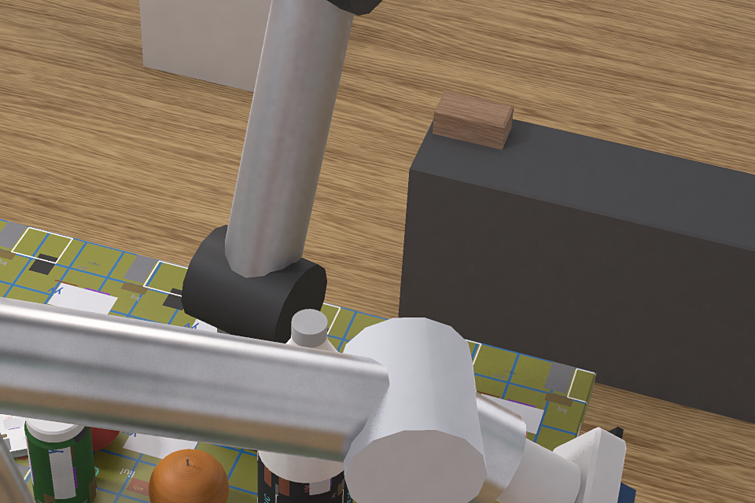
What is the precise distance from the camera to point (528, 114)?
3478 millimetres

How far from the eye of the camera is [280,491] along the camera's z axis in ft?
4.901

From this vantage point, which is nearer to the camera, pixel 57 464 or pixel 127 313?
pixel 57 464

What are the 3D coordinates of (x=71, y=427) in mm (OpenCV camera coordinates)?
(-281, 162, 1553)

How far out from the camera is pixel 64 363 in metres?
1.022

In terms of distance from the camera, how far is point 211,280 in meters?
1.618

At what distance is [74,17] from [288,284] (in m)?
2.205

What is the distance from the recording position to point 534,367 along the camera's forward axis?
1.806 meters

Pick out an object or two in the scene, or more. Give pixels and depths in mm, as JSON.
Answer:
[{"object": "jar", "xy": [60, 461], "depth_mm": 1570}]

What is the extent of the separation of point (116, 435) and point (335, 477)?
0.963 ft

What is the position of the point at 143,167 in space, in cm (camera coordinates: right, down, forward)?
(-45.8, -16.5, 330.1)

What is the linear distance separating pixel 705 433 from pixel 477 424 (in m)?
1.830

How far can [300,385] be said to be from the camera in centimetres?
107.3

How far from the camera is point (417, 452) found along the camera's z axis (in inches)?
42.51

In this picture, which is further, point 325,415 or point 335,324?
point 335,324

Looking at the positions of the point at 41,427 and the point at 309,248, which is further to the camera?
the point at 309,248

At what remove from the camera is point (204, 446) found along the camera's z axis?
1.704m

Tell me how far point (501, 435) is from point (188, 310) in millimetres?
594
